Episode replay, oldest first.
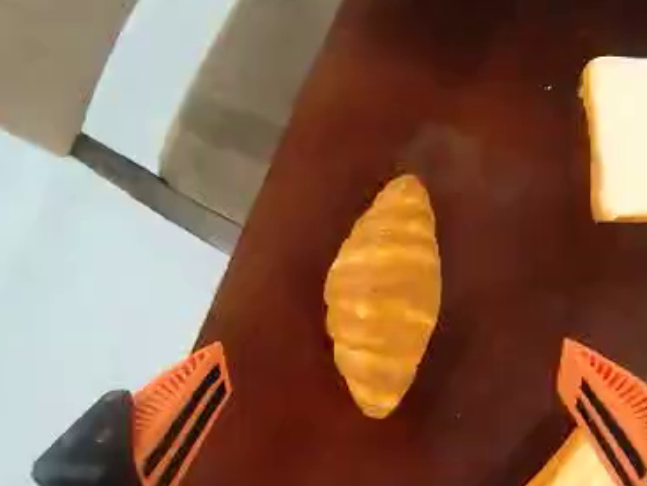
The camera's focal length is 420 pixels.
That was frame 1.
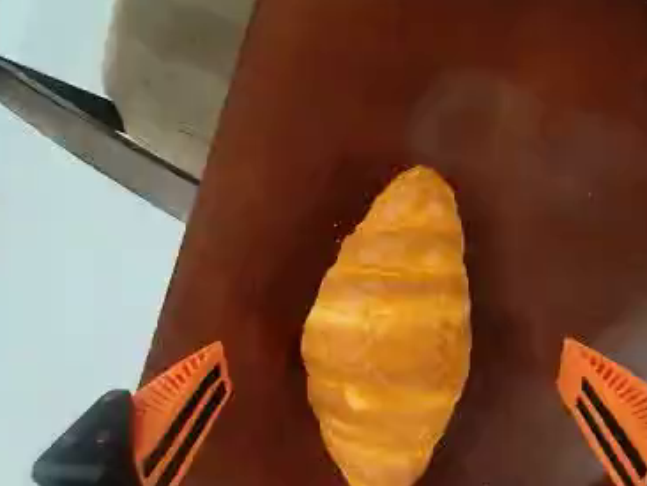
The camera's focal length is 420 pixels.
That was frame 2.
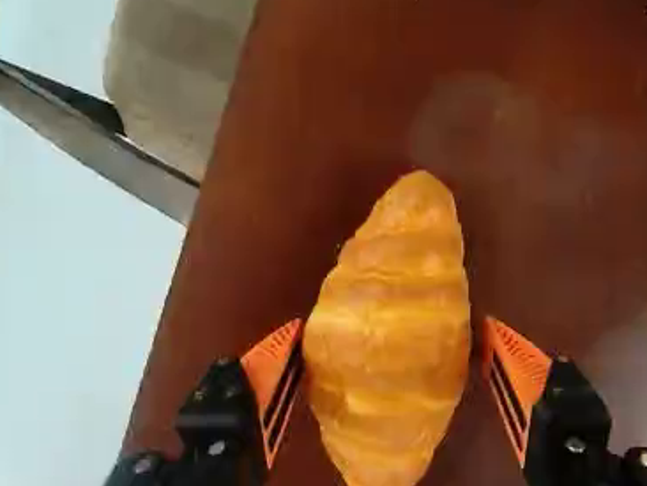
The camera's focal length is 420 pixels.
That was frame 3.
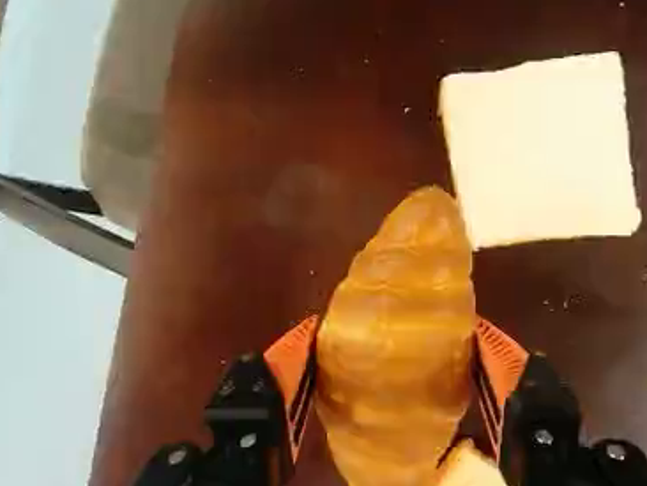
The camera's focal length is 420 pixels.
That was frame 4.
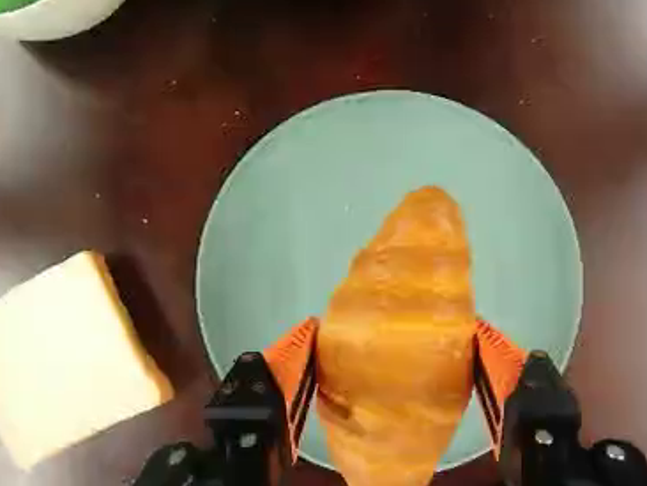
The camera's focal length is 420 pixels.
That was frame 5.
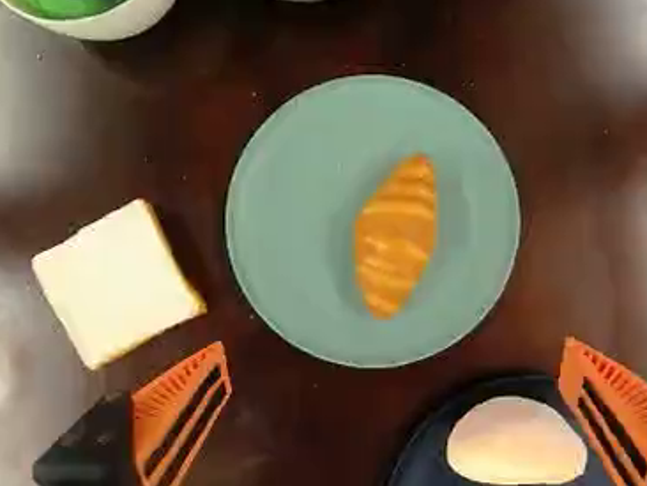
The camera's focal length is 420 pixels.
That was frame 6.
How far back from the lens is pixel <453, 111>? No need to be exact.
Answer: 369 millimeters
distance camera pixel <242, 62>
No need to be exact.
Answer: 419 millimeters
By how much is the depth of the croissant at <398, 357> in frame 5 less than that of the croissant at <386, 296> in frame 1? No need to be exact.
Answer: 78 millimeters
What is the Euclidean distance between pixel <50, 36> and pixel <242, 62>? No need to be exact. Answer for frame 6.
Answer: 184 millimeters
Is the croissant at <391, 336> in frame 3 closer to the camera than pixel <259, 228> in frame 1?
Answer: yep
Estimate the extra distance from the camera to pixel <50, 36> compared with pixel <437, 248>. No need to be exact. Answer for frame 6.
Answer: 78 millimeters
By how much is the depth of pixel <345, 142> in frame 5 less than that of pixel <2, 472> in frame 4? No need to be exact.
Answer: 900 millimeters
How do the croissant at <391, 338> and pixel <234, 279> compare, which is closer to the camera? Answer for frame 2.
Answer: the croissant at <391, 338>
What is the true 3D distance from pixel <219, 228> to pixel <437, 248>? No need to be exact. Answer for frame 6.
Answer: 199 millimeters
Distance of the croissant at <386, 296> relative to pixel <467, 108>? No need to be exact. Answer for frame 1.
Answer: 152 millimeters
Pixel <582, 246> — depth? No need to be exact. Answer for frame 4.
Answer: 257 millimeters
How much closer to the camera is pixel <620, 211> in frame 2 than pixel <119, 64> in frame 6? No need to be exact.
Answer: 265 millimeters
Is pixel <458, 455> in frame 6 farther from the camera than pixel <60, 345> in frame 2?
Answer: nope
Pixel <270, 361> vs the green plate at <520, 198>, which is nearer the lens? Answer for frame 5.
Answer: pixel <270, 361>
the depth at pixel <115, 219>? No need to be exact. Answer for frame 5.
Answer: 326 millimeters
